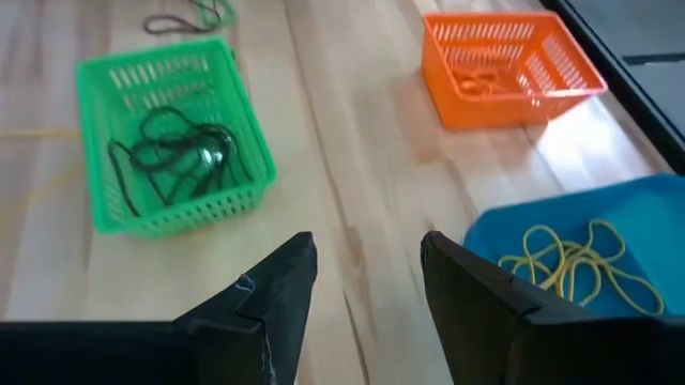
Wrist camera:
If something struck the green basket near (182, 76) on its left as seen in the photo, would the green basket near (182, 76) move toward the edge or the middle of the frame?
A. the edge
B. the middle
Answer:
B
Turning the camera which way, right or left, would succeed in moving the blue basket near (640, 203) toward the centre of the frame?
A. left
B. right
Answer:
B
